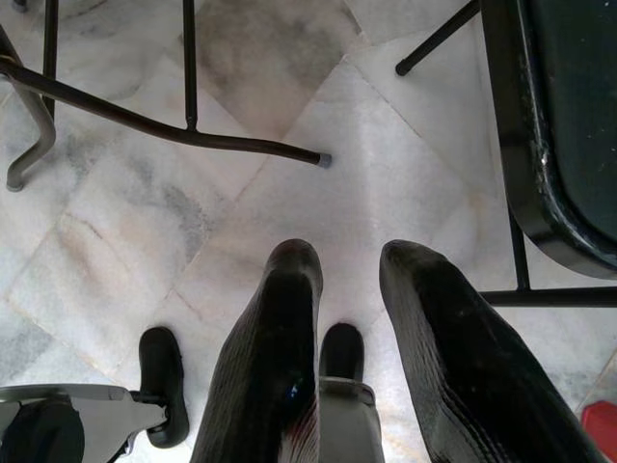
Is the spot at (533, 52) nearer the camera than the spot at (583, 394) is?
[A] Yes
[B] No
[A] Yes
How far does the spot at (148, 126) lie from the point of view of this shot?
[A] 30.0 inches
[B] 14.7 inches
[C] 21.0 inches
[C] 21.0 inches
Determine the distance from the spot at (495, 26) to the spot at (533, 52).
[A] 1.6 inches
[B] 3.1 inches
[A] 1.6 inches
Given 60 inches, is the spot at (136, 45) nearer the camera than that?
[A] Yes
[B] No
[A] Yes
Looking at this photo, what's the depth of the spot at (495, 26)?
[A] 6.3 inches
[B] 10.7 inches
[B] 10.7 inches
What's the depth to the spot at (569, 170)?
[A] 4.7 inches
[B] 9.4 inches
[B] 9.4 inches
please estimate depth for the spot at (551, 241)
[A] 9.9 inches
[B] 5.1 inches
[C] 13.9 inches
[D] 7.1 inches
[A] 9.9 inches
